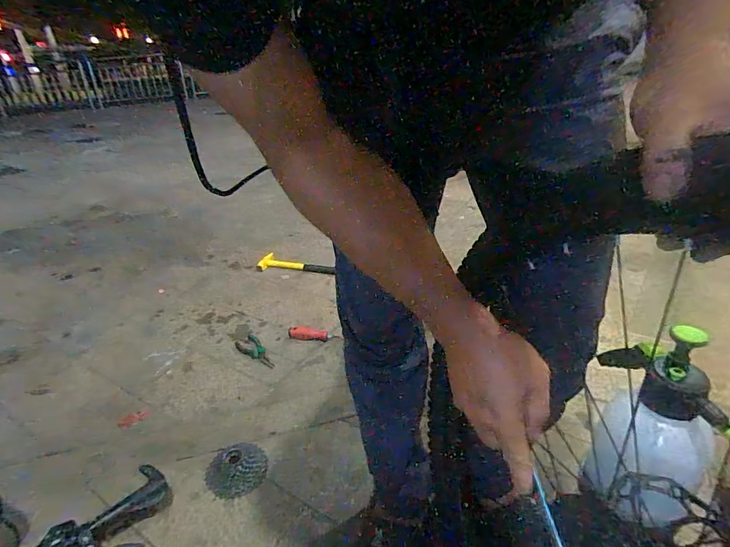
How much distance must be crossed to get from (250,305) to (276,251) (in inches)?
20.14

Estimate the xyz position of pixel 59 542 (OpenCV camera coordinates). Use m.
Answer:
(-0.476, 0.420, 0.611)

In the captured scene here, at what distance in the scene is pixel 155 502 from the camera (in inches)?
27.89

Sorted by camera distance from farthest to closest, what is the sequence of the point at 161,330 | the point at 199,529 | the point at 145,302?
the point at 145,302, the point at 161,330, the point at 199,529

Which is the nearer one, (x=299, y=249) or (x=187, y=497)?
(x=187, y=497)

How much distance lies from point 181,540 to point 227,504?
0.292ft

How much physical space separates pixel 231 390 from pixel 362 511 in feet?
1.432

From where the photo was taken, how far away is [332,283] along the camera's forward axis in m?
1.407

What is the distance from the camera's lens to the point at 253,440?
0.850m

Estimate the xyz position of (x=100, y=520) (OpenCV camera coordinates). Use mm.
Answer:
(-439, 411, 656)

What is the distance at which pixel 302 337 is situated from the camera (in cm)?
116.0

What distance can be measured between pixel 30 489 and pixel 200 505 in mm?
331

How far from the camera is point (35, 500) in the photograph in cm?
73.9

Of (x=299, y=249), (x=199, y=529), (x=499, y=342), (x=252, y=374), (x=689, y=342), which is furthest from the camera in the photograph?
(x=299, y=249)

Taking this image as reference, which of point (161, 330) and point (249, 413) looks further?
point (161, 330)

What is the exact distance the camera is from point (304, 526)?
0.699 meters

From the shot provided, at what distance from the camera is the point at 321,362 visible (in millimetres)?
1064

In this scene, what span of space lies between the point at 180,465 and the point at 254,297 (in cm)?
63.6

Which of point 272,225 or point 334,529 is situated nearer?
point 334,529

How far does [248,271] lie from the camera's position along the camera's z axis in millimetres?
1498

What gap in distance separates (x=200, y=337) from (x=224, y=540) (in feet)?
2.050

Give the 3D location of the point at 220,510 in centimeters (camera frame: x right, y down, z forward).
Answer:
(-25.8, 42.2, 72.0)

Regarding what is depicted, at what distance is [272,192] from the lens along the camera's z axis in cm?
206.8
